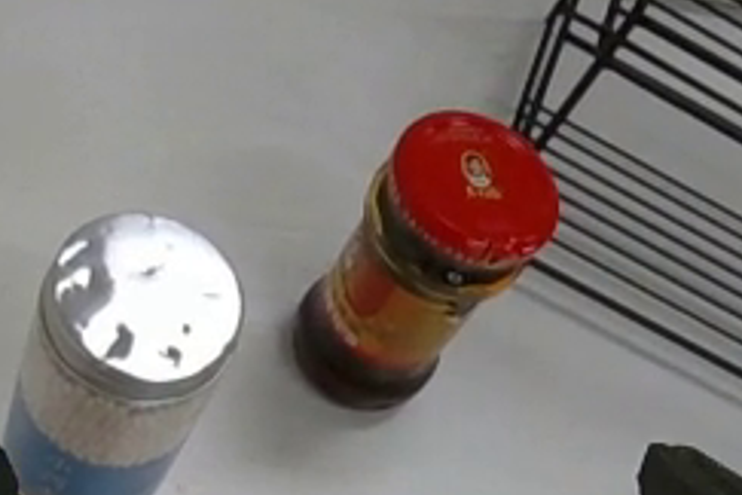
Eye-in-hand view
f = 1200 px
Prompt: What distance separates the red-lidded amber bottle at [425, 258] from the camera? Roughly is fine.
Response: 42cm

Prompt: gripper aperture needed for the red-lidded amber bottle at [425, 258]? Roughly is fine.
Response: 5cm

